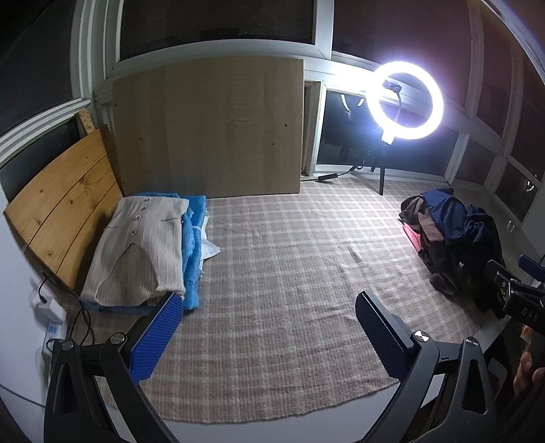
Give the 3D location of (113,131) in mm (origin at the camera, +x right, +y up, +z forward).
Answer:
(-484, 302, 456)

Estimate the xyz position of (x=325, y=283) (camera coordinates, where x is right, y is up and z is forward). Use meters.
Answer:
(0.109, -0.105, 0.400)

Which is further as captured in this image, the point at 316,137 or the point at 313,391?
the point at 316,137

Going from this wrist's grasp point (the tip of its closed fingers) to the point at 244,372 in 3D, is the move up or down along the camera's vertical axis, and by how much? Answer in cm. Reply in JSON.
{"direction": "down", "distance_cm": 18.4}

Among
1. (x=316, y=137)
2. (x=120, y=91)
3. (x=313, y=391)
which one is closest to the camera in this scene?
(x=313, y=391)

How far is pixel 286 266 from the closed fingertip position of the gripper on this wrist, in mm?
301

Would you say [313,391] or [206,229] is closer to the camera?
[313,391]

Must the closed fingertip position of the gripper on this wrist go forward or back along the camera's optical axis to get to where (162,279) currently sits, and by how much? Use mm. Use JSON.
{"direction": "forward", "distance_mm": 165}

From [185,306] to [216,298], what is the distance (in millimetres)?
62

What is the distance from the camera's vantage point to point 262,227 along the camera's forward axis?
1.690ft

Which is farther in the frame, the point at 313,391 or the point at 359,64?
the point at 359,64

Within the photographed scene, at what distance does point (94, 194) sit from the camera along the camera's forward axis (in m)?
0.406

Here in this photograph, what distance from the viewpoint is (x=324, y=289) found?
0.388 metres

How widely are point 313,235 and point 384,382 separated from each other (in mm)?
361

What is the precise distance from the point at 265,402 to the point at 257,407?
0.015 meters

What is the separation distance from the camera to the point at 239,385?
25.0cm

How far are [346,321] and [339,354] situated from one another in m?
0.066

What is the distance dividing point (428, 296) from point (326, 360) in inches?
11.39

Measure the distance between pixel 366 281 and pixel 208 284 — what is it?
0.320 meters

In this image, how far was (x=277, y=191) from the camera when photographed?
62.1cm

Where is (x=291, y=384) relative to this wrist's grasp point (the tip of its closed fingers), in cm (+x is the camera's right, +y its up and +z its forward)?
(3.1, -19.8, 12.4)

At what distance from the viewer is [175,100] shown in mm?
439

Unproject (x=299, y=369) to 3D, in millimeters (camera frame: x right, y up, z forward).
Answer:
(45, -217, 273)

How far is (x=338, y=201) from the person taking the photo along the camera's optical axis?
0.614 metres

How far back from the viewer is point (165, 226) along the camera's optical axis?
381 mm

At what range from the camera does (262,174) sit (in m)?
0.588

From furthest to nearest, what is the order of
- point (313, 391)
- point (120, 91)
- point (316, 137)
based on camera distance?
1. point (316, 137)
2. point (120, 91)
3. point (313, 391)
